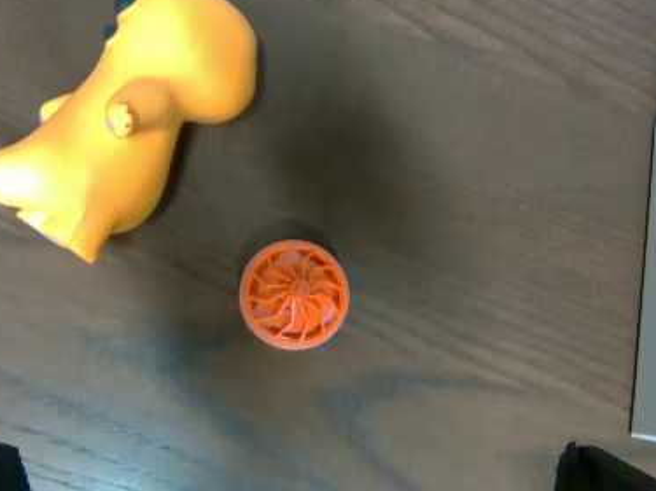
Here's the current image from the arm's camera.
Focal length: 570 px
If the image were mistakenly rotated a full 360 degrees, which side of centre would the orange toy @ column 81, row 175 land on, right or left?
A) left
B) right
A)
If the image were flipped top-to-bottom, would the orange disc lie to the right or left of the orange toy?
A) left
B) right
B)
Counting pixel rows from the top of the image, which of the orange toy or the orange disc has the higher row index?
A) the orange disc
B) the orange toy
A)
